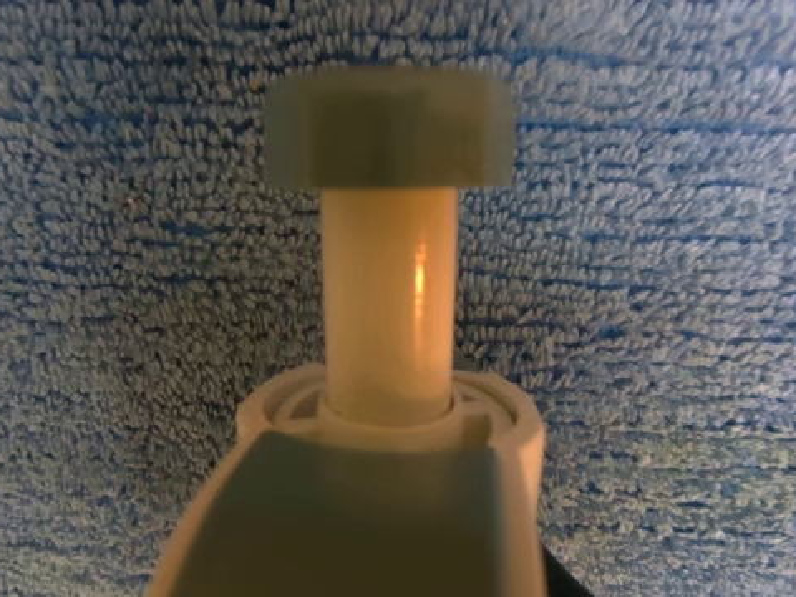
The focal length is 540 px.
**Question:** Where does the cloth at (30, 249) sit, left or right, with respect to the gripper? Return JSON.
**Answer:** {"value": "left"}

